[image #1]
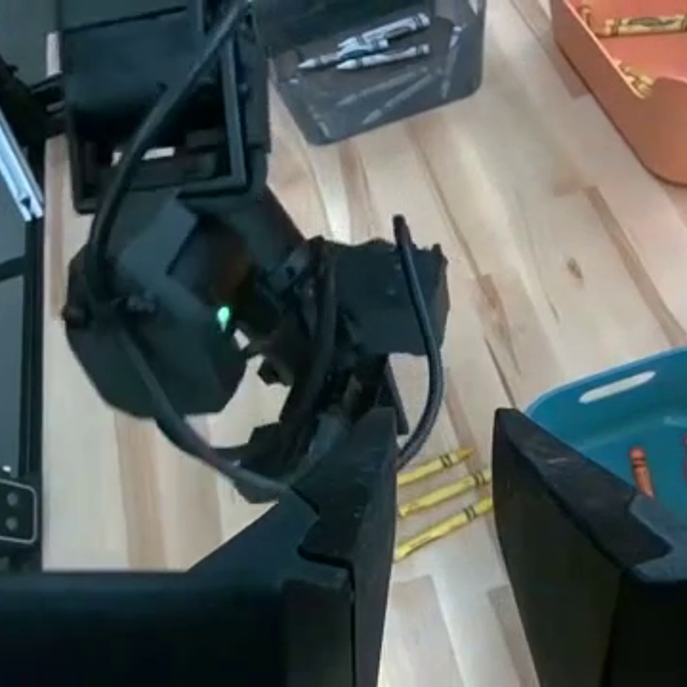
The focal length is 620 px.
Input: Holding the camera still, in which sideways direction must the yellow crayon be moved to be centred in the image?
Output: Left.
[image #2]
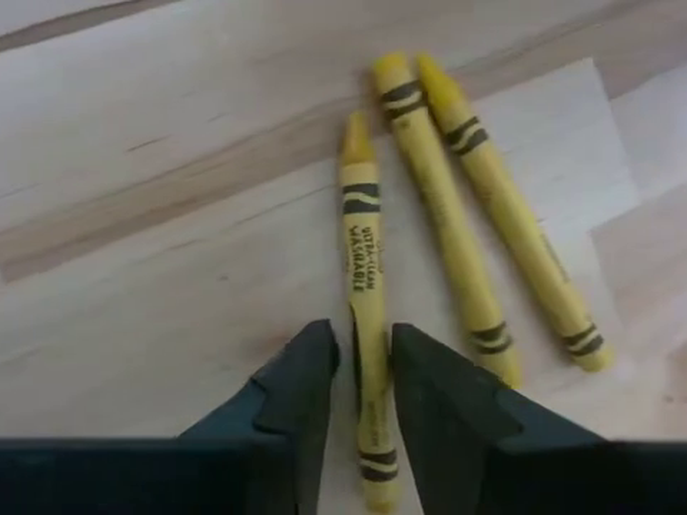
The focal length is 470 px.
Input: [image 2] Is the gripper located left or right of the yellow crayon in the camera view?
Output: Left.
